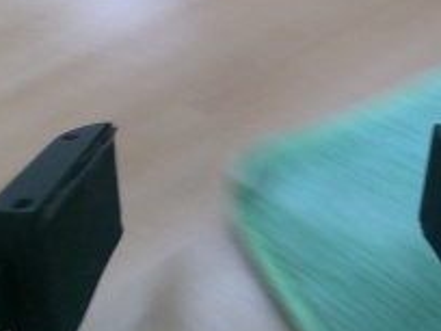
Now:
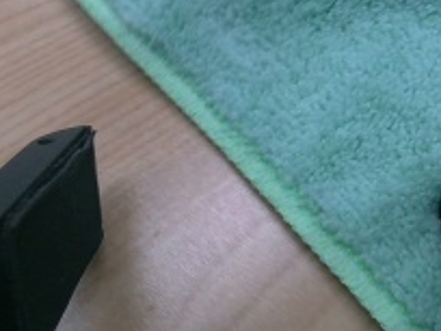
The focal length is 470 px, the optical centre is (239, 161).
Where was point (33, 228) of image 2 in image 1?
on the gripper
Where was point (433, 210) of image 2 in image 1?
moved
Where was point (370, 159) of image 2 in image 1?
moved
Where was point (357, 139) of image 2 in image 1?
moved
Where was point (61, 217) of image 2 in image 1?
on the gripper
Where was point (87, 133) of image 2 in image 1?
on the gripper
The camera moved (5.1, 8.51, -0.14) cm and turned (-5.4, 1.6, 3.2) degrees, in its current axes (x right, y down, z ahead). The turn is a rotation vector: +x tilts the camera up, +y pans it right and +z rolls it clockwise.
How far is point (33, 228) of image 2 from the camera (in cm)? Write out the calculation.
Match in image 1: it moves with the camera, so can't triangulate
Depth: about 6.8 cm
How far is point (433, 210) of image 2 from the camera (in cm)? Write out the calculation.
Match in image 1: it moved, so can't triangulate
Depth: about 9.4 cm
